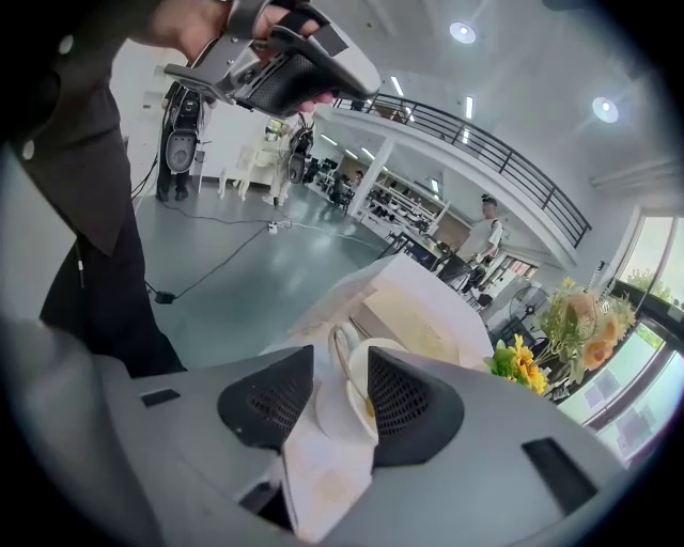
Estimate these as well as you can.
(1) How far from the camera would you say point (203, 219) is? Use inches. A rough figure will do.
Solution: 55 inches, roughly.
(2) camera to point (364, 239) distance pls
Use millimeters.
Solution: Maybe 3330 millimeters.
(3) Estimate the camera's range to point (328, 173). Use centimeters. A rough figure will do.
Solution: 503 centimeters or so.
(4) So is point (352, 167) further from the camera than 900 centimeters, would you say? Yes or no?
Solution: No.
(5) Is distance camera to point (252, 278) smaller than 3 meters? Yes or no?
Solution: Yes.
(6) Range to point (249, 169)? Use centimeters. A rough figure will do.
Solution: Estimated at 213 centimeters.
